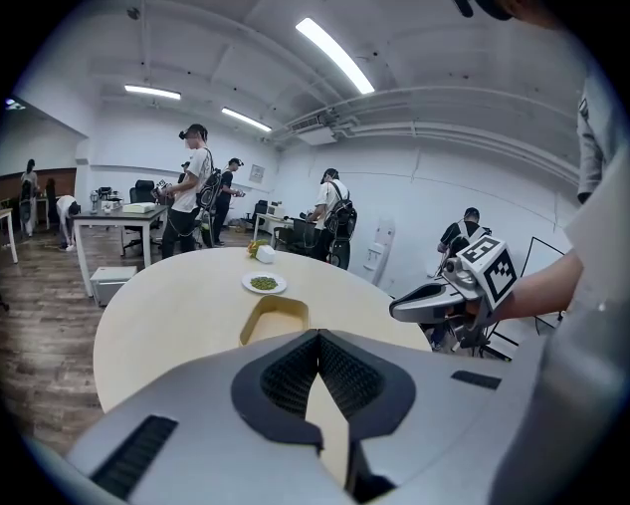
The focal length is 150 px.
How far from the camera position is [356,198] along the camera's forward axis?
289.9 cm

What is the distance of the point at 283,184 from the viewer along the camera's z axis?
14.960 ft

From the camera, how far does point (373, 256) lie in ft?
8.03

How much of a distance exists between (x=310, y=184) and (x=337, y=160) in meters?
0.95

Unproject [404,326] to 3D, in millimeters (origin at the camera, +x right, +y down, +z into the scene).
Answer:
(308, 252, 439)

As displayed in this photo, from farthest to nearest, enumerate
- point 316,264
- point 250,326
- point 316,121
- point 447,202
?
point 316,121, point 447,202, point 316,264, point 250,326

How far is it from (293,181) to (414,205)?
336.5 cm

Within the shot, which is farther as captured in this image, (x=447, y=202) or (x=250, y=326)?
(x=447, y=202)

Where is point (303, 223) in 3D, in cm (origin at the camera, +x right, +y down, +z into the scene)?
(-22.3, -54.0, 276.6)

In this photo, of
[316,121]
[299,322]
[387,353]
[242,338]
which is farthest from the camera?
[316,121]

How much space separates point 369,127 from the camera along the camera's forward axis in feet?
7.26

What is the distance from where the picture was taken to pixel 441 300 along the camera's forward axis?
16.4cm

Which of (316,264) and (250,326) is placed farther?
(316,264)

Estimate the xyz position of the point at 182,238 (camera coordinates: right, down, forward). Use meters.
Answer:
(-1.403, -0.154, 1.287)

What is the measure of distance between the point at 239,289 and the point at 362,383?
18.36 inches

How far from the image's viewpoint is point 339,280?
0.72 meters

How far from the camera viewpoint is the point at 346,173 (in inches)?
121.01

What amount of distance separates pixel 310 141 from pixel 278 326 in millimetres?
4414

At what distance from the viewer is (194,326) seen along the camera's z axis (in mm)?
250

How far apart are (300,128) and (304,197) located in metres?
1.72

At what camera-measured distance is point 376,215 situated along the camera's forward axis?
262.5cm

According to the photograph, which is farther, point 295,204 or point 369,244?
point 295,204

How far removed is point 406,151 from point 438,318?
3246 millimetres
